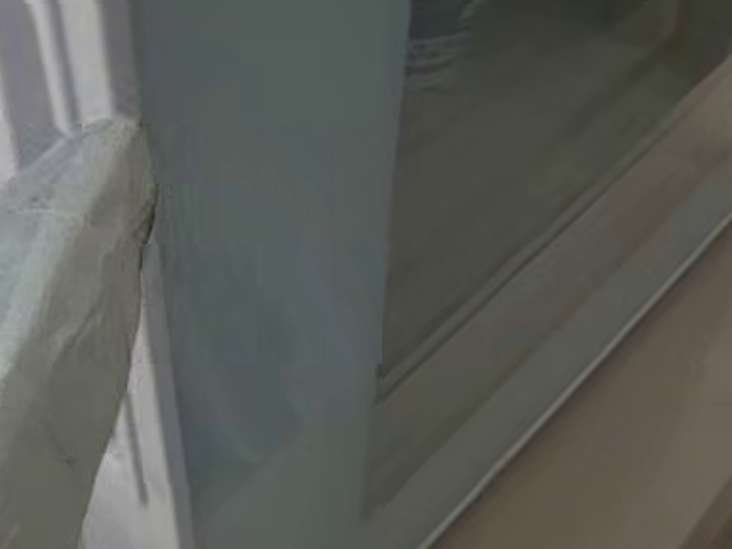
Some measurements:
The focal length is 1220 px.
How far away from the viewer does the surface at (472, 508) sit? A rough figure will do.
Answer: 0.45 metres
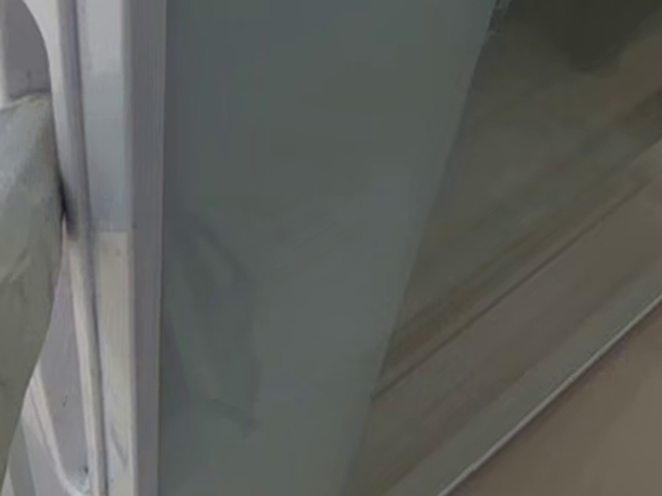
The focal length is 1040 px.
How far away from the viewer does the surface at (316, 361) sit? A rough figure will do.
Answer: 0.20 metres
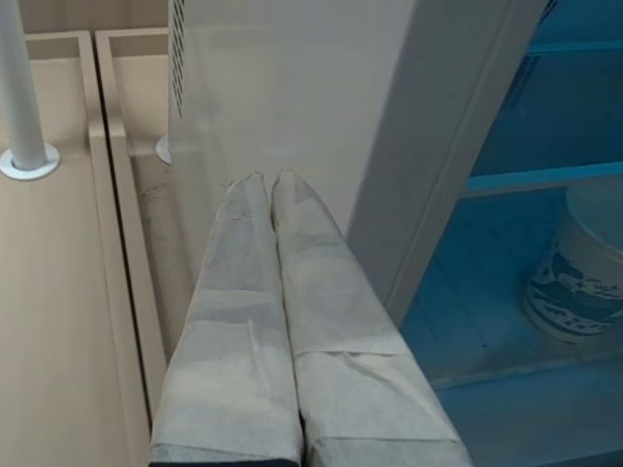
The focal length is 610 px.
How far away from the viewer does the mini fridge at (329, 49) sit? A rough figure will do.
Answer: 0.17 metres
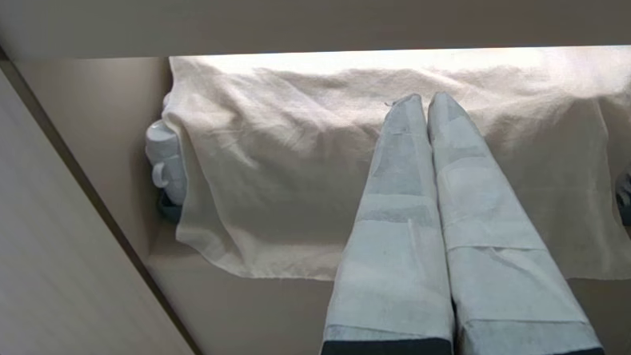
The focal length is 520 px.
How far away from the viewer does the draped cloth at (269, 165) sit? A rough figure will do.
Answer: 0.80 metres
